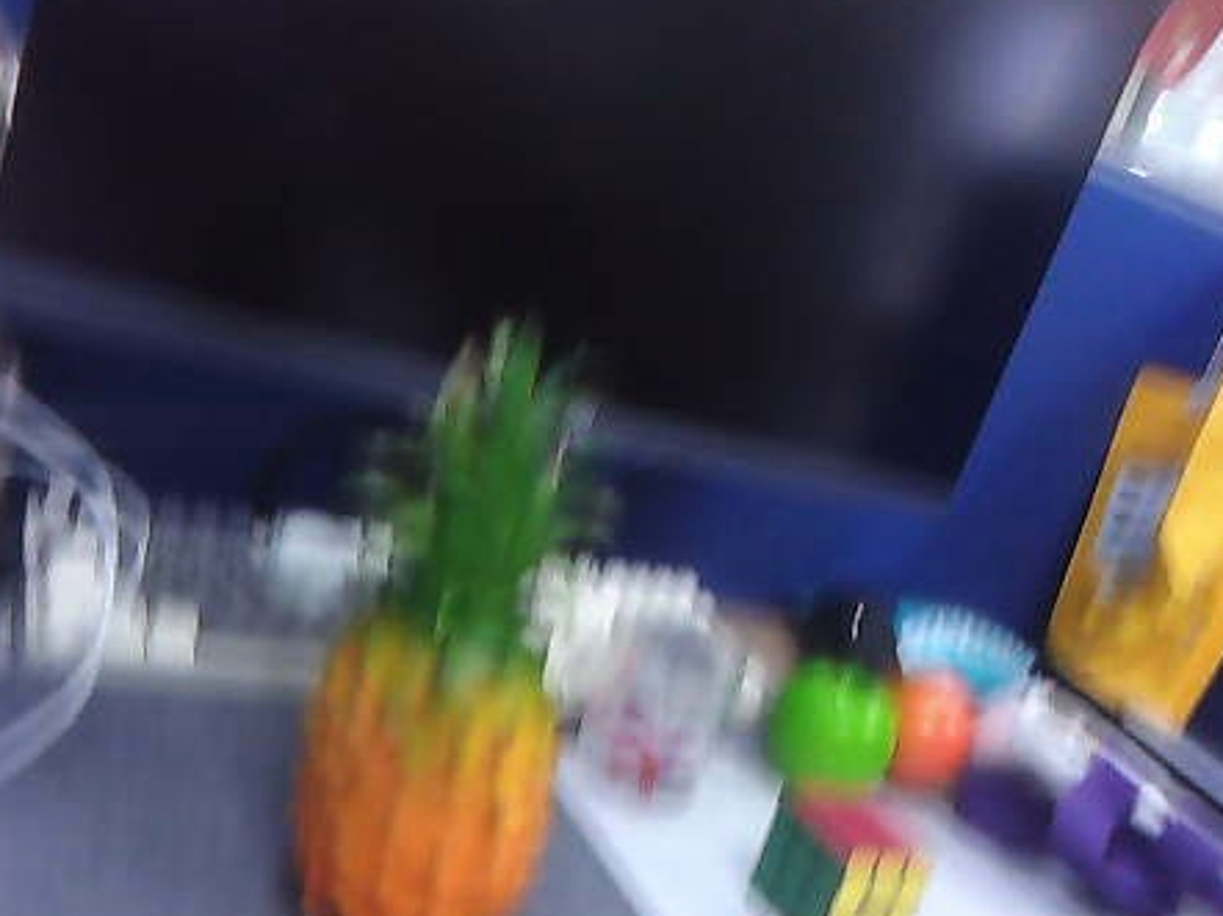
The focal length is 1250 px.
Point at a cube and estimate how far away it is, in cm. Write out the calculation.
Location: (842, 873)
Edge pixels: (762, 856), (914, 909)
Size in the image = √((914 − 762)² + (909 − 856)²) = 161 px
Actual size ≈ 7.6 cm
Distance from the camera = focal length × actual size / size in the image = 1250 × 7.6 / 161 = 59.0 cm
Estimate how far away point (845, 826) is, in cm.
61.2
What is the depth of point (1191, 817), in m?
0.721
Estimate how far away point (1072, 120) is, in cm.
80.0
